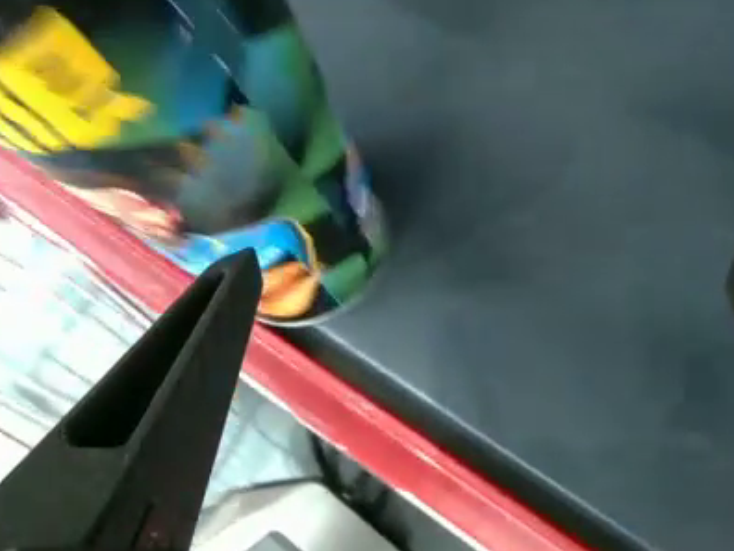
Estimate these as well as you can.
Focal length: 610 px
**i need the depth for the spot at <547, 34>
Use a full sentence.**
By my estimate, the spot at <547, 34> is 9.6 inches from the camera.

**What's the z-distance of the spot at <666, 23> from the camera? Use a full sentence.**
From the lens, the spot at <666, 23> is about 9.2 inches away.

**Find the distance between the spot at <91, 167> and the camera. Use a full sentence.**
The spot at <91, 167> is at a depth of 4.7 inches.

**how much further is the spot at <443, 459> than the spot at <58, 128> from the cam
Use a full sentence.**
Depth-wise, the spot at <443, 459> exceeds the spot at <58, 128> by 3.4 inches.

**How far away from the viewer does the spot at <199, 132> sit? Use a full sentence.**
Measured from the camera, the spot at <199, 132> is 4.8 inches away.

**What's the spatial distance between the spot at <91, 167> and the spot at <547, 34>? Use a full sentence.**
Measured point to point, the spot at <91, 167> and the spot at <547, 34> are 7.7 inches apart.

